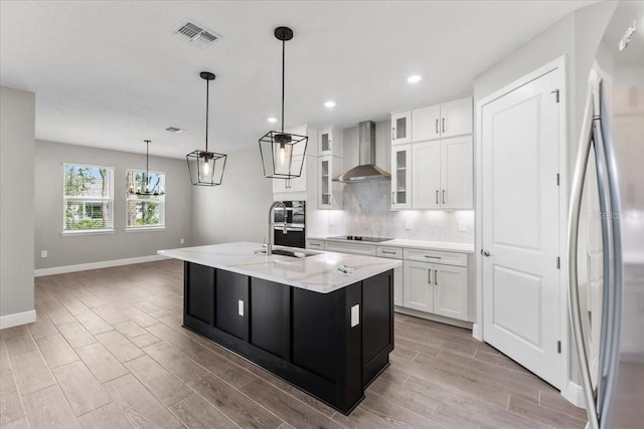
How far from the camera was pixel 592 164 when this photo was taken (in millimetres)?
1767

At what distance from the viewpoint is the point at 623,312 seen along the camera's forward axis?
61 centimetres

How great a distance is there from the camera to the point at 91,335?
3.11 metres

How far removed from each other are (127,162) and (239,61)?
5.67 m

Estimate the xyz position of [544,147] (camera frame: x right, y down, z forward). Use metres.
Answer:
(1.72, -0.52, 2.26)

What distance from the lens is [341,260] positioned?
255 centimetres

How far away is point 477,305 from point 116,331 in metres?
3.86

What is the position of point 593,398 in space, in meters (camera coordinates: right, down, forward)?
(0.72, 0.49, 0.77)

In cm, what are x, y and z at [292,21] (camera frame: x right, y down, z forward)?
(-22, -141, 214)

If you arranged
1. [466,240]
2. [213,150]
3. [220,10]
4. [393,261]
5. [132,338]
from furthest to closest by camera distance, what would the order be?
1. [213,150]
2. [466,240]
3. [132,338]
4. [393,261]
5. [220,10]

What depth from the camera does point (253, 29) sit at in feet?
7.32

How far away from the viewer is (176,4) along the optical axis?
6.41ft

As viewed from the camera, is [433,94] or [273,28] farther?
[433,94]

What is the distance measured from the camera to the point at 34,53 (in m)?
2.57

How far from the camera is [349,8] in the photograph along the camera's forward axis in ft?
6.58

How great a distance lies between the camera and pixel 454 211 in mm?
3854

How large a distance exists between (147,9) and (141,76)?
3.99ft

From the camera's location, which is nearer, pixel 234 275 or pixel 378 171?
pixel 234 275

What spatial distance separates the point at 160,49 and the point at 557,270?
143 inches

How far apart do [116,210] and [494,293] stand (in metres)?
7.56

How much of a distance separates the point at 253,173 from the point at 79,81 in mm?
3719

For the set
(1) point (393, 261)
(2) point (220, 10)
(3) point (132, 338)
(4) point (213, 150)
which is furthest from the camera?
(4) point (213, 150)

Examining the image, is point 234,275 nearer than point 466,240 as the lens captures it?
Yes
